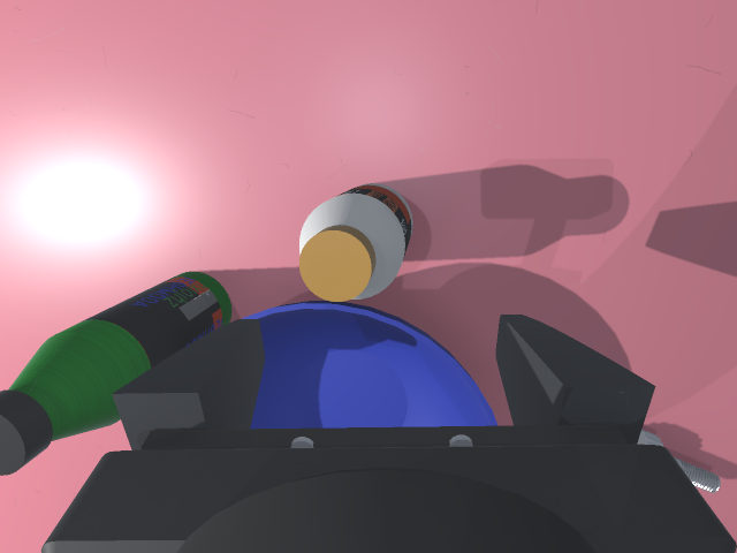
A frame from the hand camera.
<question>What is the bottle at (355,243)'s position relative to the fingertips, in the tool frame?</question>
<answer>That's 0.4 inches to the left, 0.7 inches up and 1.6 inches forward.</answer>
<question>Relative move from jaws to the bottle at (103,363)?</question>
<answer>It's 4.9 inches to the left, 1.6 inches down and 1.5 inches forward.</answer>
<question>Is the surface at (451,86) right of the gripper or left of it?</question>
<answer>I'd say right.</answer>
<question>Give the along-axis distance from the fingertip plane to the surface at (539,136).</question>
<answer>Roughly 5.6 inches.</answer>
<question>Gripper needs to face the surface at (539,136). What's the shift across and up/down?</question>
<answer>I'd say 3.6 inches to the right and 1.6 inches up.</answer>
